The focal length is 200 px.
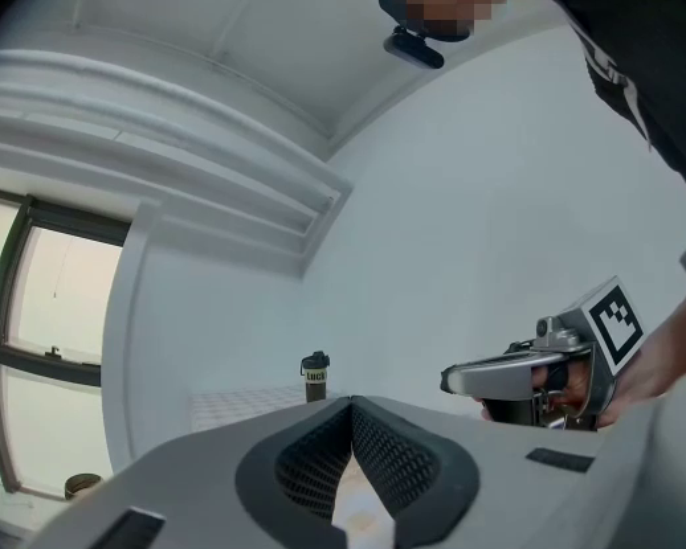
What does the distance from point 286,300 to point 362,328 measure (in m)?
0.593

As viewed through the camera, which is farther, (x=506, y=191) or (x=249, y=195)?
(x=249, y=195)

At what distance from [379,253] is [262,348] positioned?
837 mm

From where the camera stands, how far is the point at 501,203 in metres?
0.545

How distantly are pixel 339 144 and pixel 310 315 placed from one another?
54.21 inches

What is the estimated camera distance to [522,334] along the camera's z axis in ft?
1.392

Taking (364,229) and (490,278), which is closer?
(490,278)

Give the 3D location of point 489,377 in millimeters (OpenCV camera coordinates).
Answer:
(117, 82, 124)

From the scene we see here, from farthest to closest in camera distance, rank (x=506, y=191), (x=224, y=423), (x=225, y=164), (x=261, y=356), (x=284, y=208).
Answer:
1. (x=284, y=208)
2. (x=261, y=356)
3. (x=225, y=164)
4. (x=506, y=191)
5. (x=224, y=423)

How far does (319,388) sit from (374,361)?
0.861ft

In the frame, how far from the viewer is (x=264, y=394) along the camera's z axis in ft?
2.797

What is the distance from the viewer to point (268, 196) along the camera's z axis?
1.204 metres

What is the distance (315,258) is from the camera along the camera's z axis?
51.14 inches

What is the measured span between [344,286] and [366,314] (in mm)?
212

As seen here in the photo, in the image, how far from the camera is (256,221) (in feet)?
4.108

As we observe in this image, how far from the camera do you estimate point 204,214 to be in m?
1.032

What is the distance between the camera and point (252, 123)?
750 millimetres

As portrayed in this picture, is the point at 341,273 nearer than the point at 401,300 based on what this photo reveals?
No

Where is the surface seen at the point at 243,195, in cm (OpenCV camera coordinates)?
(-62.2, -50.0, 115.9)

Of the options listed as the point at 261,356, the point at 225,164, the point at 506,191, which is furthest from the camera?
the point at 261,356

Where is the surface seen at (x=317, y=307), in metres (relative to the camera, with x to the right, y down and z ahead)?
(-0.155, 0.196, 1.175)

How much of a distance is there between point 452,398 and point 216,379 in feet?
3.521

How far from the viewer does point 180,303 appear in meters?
0.850
